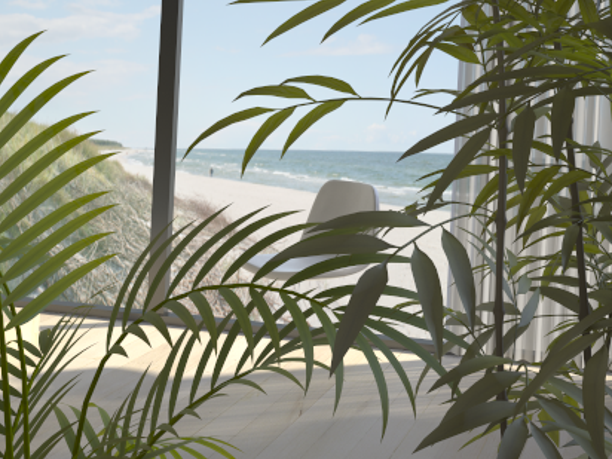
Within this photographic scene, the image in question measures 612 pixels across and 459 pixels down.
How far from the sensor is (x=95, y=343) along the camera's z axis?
5.10 metres

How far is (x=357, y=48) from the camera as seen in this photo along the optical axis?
15.4 meters

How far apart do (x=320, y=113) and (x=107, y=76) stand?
14160mm

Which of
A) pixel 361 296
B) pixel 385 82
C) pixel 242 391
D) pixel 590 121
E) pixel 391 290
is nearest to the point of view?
pixel 361 296

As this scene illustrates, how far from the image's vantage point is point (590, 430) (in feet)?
3.34

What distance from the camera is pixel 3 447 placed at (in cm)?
377

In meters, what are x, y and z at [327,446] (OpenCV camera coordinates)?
(0.06, 0.63, 3.94)

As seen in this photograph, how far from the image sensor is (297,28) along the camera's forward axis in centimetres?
1543

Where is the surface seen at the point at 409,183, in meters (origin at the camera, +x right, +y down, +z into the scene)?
(1.22, -0.55, 15.56)

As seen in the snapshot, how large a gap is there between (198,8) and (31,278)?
1415 centimetres

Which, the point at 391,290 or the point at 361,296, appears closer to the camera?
the point at 361,296

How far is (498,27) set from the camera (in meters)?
1.20

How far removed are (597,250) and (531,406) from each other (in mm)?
190

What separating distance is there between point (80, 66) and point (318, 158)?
2988mm

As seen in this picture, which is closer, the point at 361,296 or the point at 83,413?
the point at 361,296

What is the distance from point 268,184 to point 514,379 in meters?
14.5

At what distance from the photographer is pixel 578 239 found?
1.37 meters

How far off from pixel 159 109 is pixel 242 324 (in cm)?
416

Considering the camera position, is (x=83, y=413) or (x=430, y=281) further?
(x=83, y=413)

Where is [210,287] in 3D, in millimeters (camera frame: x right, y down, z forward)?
(-102, 61, 1425)

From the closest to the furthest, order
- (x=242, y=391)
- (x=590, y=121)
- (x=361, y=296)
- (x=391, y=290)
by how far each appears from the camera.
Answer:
(x=361, y=296), (x=391, y=290), (x=242, y=391), (x=590, y=121)

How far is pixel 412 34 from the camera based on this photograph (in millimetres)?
15342

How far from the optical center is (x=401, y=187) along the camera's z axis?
15.6 meters
